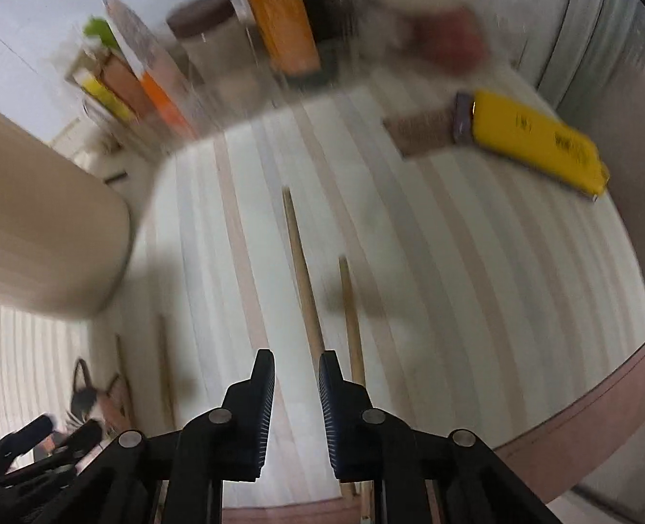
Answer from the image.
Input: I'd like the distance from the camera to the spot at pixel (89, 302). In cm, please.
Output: It's 21.9 centimeters away.
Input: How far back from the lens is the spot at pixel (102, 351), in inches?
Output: The camera is 8.4 inches from the spot at pixel (102, 351).
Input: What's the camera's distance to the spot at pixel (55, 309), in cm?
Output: Maybe 18.6 centimeters.
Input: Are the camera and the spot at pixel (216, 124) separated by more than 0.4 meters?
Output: no
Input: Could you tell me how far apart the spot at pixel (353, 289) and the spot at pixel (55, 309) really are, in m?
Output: 0.264 meters
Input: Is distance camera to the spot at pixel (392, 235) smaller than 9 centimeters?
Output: no
